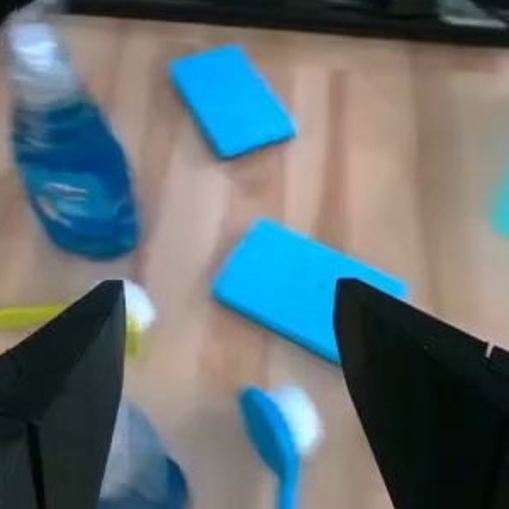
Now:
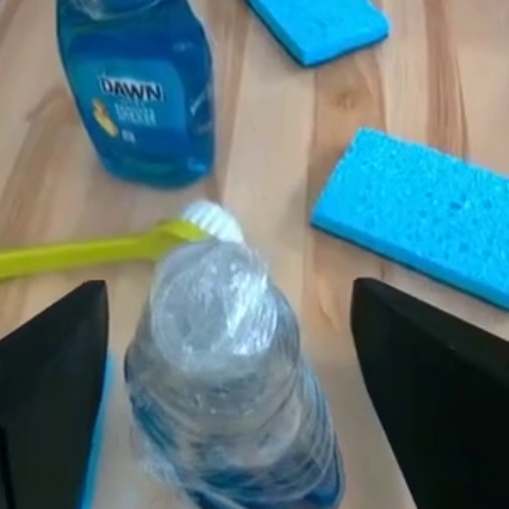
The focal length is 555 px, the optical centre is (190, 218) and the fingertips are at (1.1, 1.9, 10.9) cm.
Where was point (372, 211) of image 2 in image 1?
[259, 289]
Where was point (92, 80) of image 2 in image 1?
[37, 182]
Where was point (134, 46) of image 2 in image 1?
[68, 164]
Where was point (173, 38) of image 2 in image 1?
[98, 159]
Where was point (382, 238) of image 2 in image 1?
[265, 313]
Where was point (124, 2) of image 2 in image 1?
[60, 136]
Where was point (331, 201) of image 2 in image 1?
[228, 279]
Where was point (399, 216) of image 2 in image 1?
[279, 294]
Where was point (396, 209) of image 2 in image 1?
[277, 288]
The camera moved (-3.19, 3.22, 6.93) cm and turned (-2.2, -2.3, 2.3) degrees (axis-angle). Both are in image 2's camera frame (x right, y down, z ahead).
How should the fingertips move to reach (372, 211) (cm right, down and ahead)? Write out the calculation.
Match in image 1: (259, 289)
Lens distortion: small
Corrected for the turn = (259, 289) rotated by (2.2, 2.3, -2.3) degrees = (284, 265)
Shift in x = 284 - 372 = -88 px
Pixels from centre = 284 - 190 = 94 px
Depth = (focal length * move right - pixels from centre * move ahead) / shift = (555 * (-3.19) - 94 * 6.93) / (-88) = (-1770.45 - 651.42) / (-88) = -2421.87 / (-88) = 27.5 cm
Right of the camera = (x - centre x) * depth / focal length = (372 - 190) * 27.5 / 555 = 9.0 cm
Down from the camera = (y - centre y) * depth / focal length = (211 - 218) * 27.5 / 555 = -0.3 cm
Offset = (right, down, depth) - fingertips = (9.0, -0.3, 27.5) - (1.1, 1.9, 10.9) = (7.9, -2.2, 16.6) cm
If I closed now, would that point be between the fingertips? no
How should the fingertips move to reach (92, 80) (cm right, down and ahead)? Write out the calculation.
Match in image 1: (37, 182)
Lens distortion: small
Corrected for the turn = (37, 182) rotated by (2.2, 2.3, -2.3) degrees = (59, 167)
Shift in y = 167 - 80 = 87 px
Pixels from centre = 167 - 218 = -51 px
Depth = (focal length * move down - pixels from centre * move ahead) / shift = (555 * 3.22 - (-51) * 6.93) / 87 = (1787.1 - (-353.43)) / 87 = 2140.53 / 87 = 24.6 cm
Right of the camera = (x - centre x) * depth / focal length = (92 - 190) * 24.6 / 555 = -4.3 cm
Down from the camera = (y - centre y) * depth / focal length = (80 - 218) * 24.6 / 555 = -6.1 cm
Offset = (right, down, depth) - fingertips = (-4.3, -6.1, 24.6) - (1.1, 1.9, 10.9) = (-5.4, -8.0, 13.7) cm
If I closed now, would that point be between the fingertips? no
